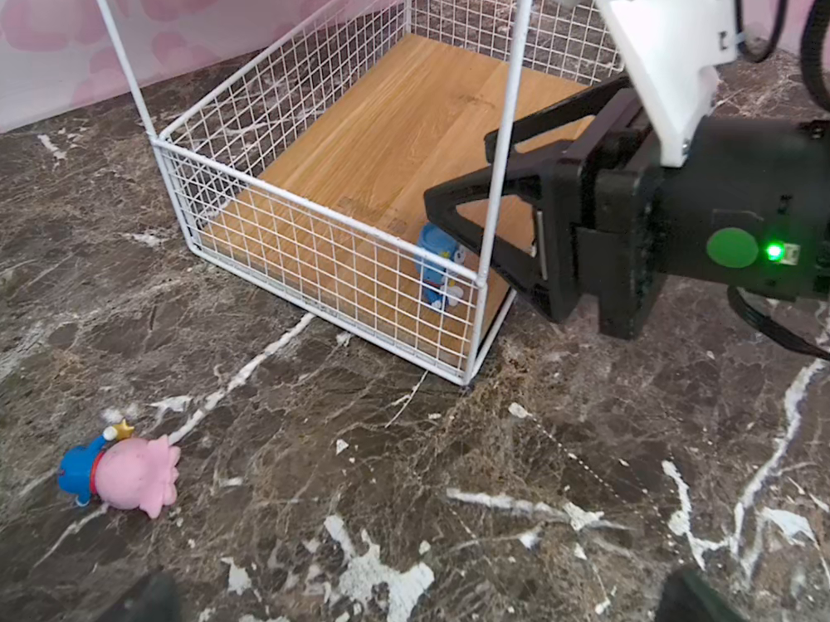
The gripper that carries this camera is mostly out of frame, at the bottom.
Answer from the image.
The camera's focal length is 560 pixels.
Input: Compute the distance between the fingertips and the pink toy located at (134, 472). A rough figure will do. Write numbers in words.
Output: two hundred millimetres
